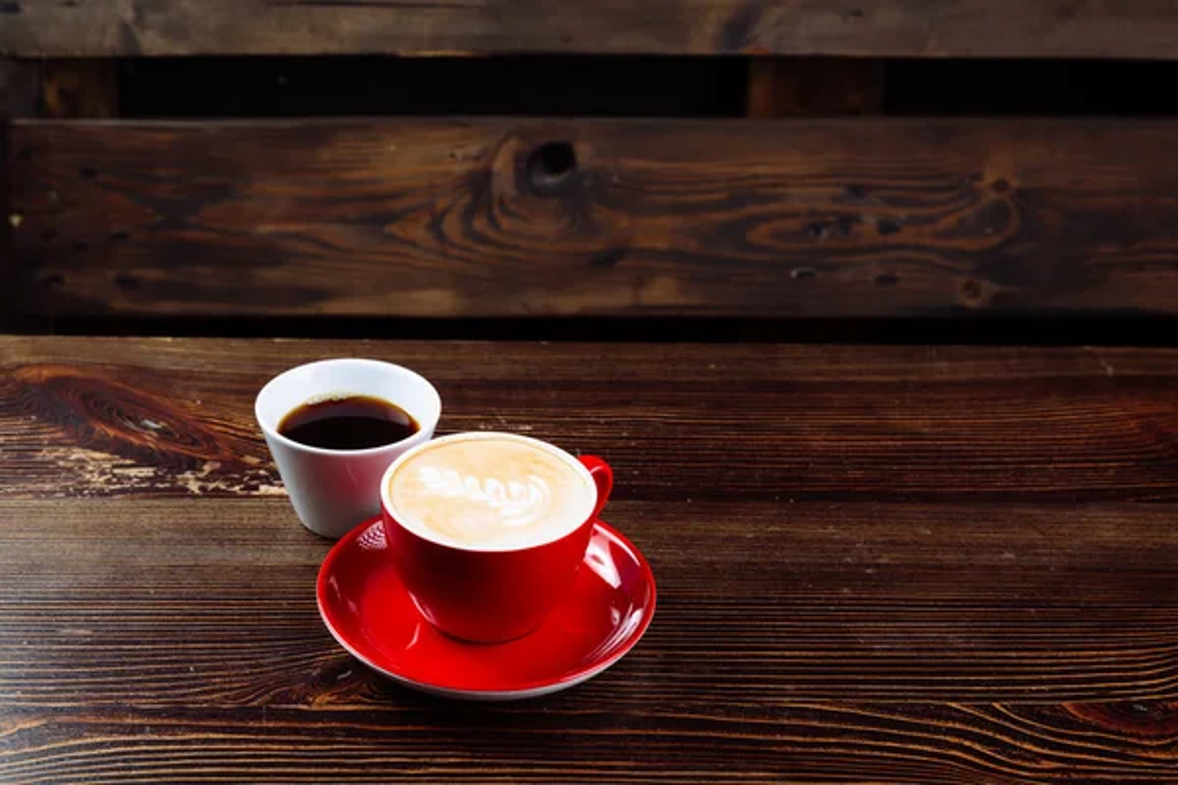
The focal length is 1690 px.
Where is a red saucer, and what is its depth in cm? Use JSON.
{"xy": [487, 668], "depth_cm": 73.5}
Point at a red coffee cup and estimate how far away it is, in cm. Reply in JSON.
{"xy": [491, 568], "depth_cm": 70.8}
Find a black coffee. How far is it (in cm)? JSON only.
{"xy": [348, 422], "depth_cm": 86.2}
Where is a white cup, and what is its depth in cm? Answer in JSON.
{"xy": [340, 470], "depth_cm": 80.4}
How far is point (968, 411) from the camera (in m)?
1.003
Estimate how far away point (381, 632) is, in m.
0.754
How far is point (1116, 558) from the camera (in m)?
0.843
